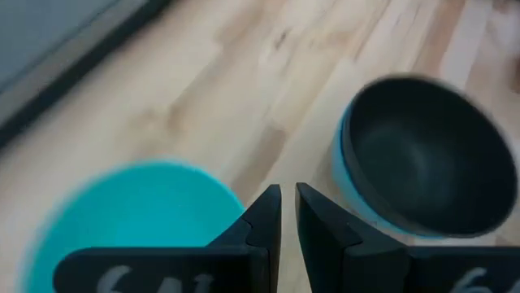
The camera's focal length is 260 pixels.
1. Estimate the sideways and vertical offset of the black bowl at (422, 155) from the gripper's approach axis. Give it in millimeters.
right by 159; down by 45
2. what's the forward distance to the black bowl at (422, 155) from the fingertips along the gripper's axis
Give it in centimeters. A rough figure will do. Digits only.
16
